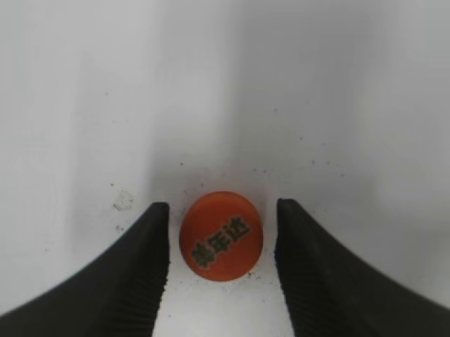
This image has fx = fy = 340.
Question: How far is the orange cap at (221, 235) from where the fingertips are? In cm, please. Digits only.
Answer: 1.3

